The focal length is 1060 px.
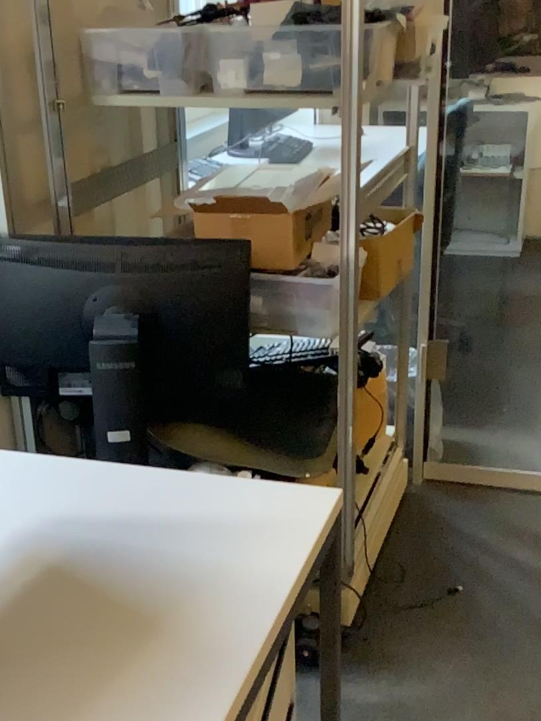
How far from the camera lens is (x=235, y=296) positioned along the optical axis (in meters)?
2.32

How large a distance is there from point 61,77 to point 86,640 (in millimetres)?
1538

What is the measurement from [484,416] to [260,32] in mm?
1775

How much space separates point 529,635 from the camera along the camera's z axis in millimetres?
2466

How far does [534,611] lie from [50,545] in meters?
1.51

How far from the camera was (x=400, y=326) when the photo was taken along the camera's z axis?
122 inches

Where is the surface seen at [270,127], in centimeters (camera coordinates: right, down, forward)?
(0, -60, 278)

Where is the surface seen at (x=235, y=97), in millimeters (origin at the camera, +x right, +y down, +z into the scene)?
(-77, -572, 2350)

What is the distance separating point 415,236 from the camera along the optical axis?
2963 millimetres

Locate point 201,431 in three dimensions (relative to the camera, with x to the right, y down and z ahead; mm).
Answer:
(-161, 163, 2428)

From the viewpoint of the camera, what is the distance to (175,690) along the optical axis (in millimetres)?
1156

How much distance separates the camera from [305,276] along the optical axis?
2.42 meters

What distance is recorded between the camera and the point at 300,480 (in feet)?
7.50

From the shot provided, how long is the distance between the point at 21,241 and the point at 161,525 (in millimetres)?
983

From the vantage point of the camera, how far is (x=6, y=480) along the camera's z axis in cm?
163

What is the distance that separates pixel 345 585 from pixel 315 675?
0.17 metres

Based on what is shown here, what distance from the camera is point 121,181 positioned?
286cm
